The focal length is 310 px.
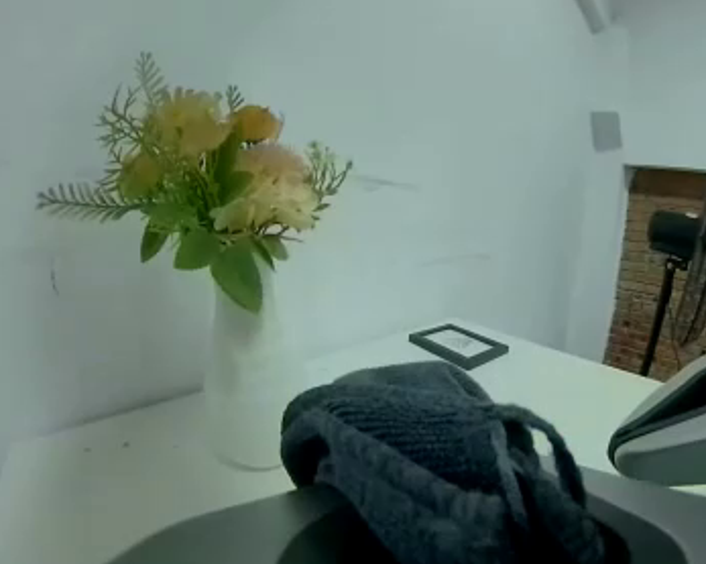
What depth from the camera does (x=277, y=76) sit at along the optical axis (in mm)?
412

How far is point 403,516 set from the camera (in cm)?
6.3

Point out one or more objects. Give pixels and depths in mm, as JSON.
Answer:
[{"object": "cloth", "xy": [426, 457], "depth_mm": 69}]

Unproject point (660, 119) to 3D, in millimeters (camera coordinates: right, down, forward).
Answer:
(1389, -884, 918)

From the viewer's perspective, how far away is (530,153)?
0.817 metres

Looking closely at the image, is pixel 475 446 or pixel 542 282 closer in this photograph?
pixel 475 446

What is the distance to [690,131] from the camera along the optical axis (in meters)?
0.803

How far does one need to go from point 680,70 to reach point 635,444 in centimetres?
192.4

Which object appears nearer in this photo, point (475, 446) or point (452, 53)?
point (475, 446)

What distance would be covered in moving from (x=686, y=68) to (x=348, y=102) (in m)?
1.734

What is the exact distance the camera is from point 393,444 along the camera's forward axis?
7.5 centimetres

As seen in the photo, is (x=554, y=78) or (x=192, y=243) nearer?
(x=192, y=243)

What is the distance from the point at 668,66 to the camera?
0.827 meters

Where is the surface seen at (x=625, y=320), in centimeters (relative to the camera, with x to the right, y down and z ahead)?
(153.0, 20.0, 127.8)

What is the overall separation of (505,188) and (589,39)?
1.186 m

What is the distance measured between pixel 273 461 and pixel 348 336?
0.933 feet

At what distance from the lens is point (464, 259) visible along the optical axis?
0.700m

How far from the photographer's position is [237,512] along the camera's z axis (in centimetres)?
7.7
